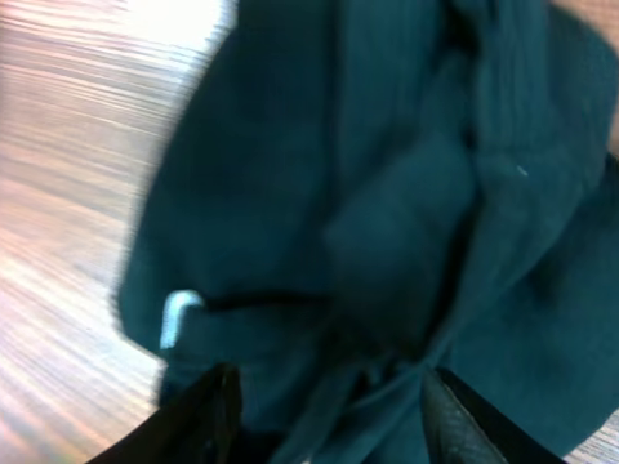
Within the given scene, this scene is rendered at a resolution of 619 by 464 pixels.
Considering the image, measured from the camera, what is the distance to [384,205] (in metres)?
0.141

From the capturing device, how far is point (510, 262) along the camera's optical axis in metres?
0.129

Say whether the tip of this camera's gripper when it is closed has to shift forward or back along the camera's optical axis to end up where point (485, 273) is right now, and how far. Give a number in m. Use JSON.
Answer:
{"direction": "forward", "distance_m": 0.035}

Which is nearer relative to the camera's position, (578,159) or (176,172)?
(578,159)

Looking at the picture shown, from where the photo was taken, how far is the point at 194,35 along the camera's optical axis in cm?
18.5

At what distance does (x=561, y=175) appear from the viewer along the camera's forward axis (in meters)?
0.123

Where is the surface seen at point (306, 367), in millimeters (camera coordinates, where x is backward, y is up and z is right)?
(-162, -52, -1)

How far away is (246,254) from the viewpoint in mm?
173

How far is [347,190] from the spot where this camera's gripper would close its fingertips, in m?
0.075

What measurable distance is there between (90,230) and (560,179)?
221 mm

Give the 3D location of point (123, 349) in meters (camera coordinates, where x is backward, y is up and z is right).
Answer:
(-0.233, -0.065, -0.102)

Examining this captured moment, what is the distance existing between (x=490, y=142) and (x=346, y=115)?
51mm

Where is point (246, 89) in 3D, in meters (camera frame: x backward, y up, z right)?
(-0.169, 0.057, -0.025)

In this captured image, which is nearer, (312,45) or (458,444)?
(458,444)

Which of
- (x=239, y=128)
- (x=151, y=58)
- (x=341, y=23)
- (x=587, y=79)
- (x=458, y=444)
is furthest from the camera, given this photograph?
(x=151, y=58)

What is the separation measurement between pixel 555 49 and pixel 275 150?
101 mm

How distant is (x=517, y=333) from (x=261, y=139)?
119 mm

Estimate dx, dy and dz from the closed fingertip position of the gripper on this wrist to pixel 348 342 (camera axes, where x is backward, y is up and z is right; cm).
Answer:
(-6.0, -0.6, 1.0)

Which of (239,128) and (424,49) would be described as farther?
(239,128)

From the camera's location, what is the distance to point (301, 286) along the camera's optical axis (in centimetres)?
16.5

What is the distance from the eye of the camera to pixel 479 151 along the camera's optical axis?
0.422 feet

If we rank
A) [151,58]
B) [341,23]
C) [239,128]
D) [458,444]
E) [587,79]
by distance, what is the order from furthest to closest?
1. [151,58]
2. [239,128]
3. [341,23]
4. [587,79]
5. [458,444]

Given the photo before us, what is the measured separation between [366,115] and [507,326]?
0.290 ft

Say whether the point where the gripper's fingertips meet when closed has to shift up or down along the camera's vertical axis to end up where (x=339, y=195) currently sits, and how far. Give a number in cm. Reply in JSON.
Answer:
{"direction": "up", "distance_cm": 4.8}

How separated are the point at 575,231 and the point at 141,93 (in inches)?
7.54

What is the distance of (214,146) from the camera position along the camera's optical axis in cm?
17.7

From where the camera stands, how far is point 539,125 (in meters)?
0.123
